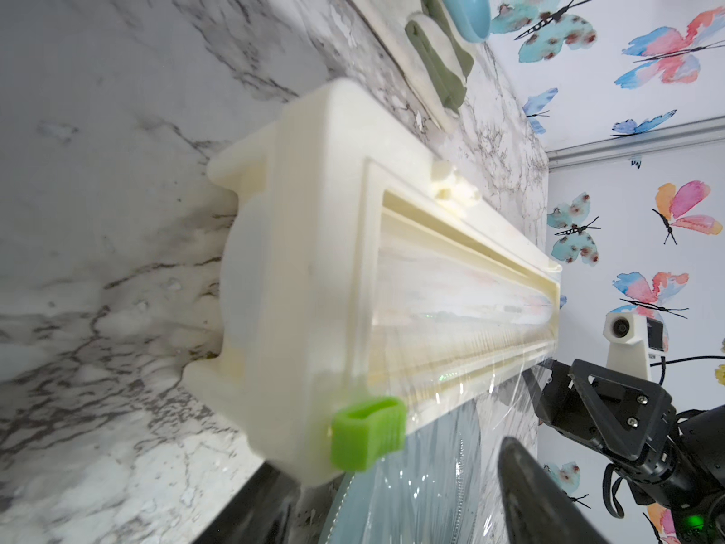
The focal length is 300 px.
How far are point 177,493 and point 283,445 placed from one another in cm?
8.8

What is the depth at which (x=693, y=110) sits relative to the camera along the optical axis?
1.551ft

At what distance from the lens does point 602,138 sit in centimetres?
57.9

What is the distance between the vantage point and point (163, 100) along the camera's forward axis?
0.388 feet

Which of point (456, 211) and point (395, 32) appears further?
point (395, 32)

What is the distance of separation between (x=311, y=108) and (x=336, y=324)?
0.047 m

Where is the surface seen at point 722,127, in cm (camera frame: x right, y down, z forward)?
(64.3, -24.4, 48.0)

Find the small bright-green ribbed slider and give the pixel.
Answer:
(367, 440)

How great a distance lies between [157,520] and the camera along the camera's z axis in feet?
0.386

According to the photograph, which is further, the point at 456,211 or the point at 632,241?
the point at 632,241

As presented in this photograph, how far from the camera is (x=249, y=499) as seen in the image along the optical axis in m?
0.071

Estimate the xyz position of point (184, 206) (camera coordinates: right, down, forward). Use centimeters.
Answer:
(-6.6, -2.3, 12.3)

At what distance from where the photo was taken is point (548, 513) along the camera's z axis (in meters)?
0.058

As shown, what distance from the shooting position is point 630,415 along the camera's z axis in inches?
8.84

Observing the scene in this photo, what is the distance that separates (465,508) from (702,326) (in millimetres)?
563

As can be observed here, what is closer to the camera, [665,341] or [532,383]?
[532,383]

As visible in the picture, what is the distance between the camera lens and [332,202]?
0.231ft

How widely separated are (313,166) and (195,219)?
0.077 meters
